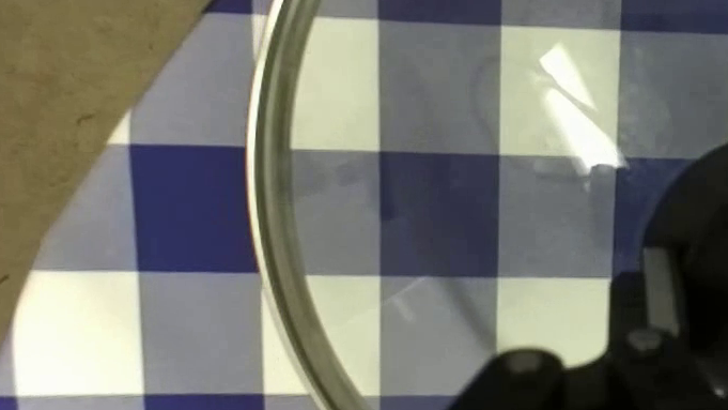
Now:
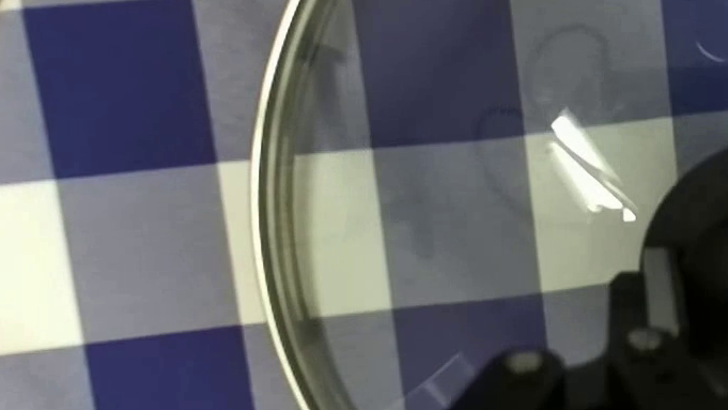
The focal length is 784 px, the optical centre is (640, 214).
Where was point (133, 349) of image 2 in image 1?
[181, 403]
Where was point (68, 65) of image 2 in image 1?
[159, 189]
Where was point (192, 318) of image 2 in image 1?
[228, 385]
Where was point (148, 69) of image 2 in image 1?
[218, 198]
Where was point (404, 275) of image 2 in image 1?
[393, 372]
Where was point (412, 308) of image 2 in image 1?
[396, 397]
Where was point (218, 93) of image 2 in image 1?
hidden
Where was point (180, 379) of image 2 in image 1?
out of view
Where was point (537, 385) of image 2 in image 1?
on the gripper
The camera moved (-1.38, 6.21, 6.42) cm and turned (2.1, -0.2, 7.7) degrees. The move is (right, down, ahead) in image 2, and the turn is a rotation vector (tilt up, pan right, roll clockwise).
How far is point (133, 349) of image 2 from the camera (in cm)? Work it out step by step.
Same point in image 1: (181, 403)
Lens distortion: small
With the camera's turn undone = (181, 403) rotated by (-2.1, 0.2, -7.7) degrees = (211, 494)
Parallax in y = 494 - 349 = 145 px
Pixels from centre = 494 - 214 = 280 px
Depth = (focal length * move down - pixels from centre * move ahead) / parallax = (784 * 6.21 - 280 * 6.42) / 145 = (4868.64 - 1797.6) / 145 = 3071.04 / 145 = 21.2 cm
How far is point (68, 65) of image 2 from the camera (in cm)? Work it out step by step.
Same point in image 1: (159, 189)
Lens distortion: small
With the camera's turn undone = (159, 189) rotated by (-2.1, 0.2, -7.7) degrees = (165, 282)
Parallax in y = 282 - 65 = 217 px
Pixels from centre = 282 - 214 = 68 px
Depth = (focal length * move down - pixels from centre * move ahead) / parallax = (784 * 6.21 - 68 * 6.42) / 217 = (4868.64 - 436.56) / 217 = 4432.08 / 217 = 20.4 cm
